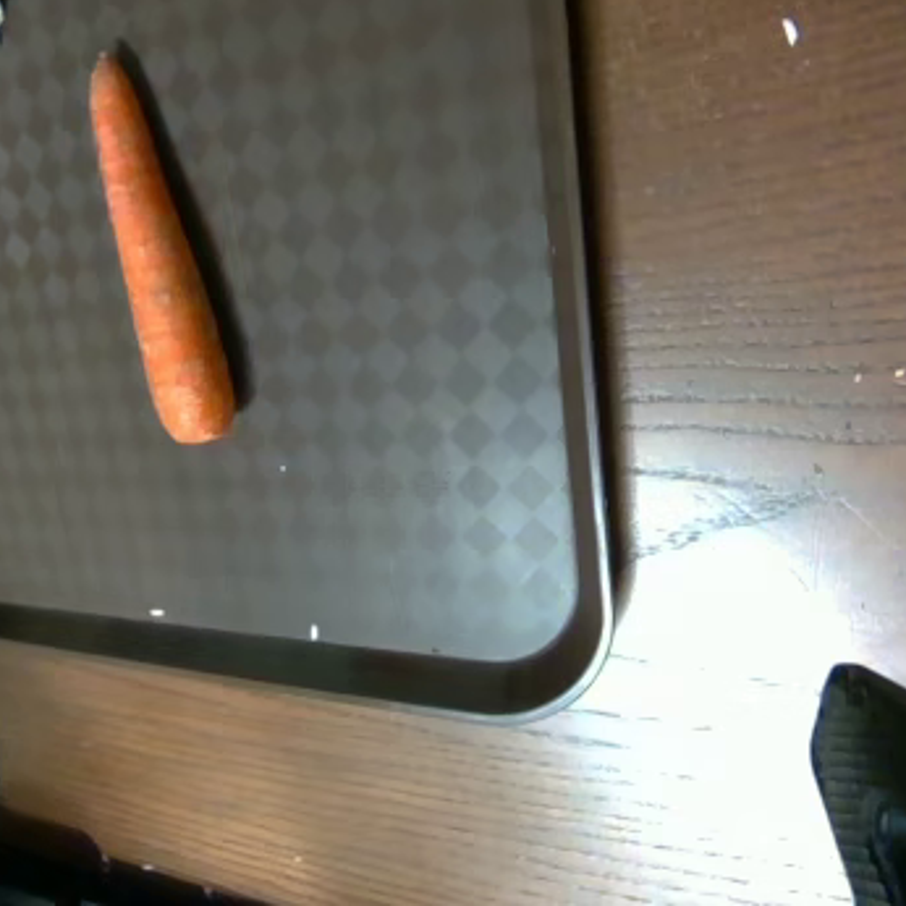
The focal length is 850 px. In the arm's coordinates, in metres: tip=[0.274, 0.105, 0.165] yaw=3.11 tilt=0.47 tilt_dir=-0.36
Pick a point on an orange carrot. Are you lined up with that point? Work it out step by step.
Orange carrot: at (189, 380)
Spot straight below the gripper: (650, 399)
Gap right in the image: about -0.152 m
Gap up in the image: about -0.007 m, ignoring height (the point only appears above the landing spot because of the viewpoint)
Image right, in the arm's axes = (cos(yaw), sin(yaw)) = (cos(3.11), sin(3.11)) = (-1.000, 0.032)
Image up, in the arm's axes = (-sin(yaw), cos(yaw)) = (-0.032, -1.000)
Move = gap right * image right + gap up * image up = -0.152 * (-1.000, 0.032) + (-0.007) * (-0.032, -1.000) = (0.152, 0.002) m
New position = tip + move = (0.274, 0.105) + (0.152, 0.002) = (0.426, 0.107) m
Length of the move = sqrt(0.152^2 + 0.002^2) = 0.152 m
Lined up (within 0.02 m)? 0.152 >= 0.02, so no
